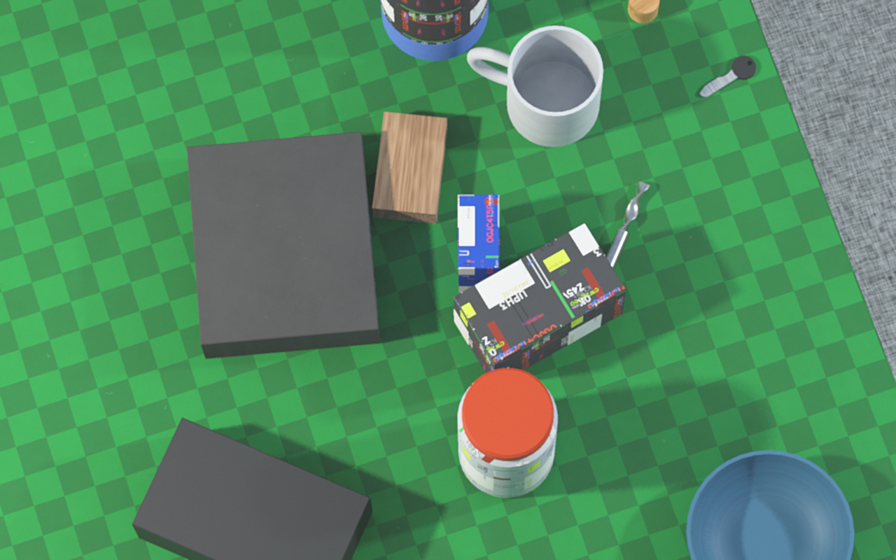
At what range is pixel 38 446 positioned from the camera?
264.0 cm

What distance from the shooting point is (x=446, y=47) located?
269.4cm

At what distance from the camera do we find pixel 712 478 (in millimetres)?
2591

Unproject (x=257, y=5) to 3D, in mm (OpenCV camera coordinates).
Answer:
(-157, -227, 2737)

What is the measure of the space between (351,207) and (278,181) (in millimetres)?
62

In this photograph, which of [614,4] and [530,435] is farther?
[614,4]

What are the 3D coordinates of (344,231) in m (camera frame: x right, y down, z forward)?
(-0.082, -0.039, 2.636)

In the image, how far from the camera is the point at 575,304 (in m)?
2.586

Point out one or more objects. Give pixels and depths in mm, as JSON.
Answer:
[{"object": "block", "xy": [409, 167], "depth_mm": 2671}, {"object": "box", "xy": [477, 239], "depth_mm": 2606}]

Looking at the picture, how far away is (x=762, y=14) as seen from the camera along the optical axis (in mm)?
3668

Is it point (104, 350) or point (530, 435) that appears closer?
point (530, 435)

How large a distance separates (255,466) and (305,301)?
0.461 feet

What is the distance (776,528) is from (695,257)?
0.755 ft

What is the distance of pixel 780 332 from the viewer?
104.68 inches

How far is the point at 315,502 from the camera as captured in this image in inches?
101.09

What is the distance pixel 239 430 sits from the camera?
8.666ft

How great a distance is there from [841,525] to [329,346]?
430 millimetres
